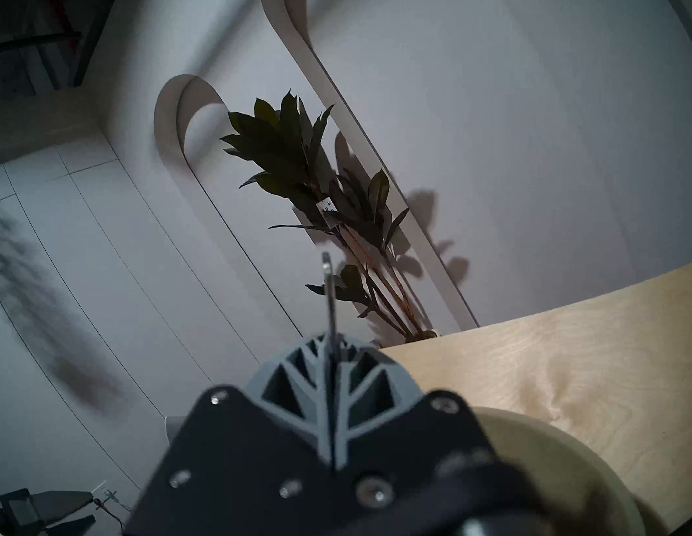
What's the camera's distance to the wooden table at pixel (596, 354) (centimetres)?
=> It's about 27 centimetres away.
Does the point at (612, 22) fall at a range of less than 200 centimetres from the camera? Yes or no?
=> Yes
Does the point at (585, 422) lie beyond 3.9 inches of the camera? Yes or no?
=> Yes
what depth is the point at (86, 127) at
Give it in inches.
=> The depth is 82 inches.
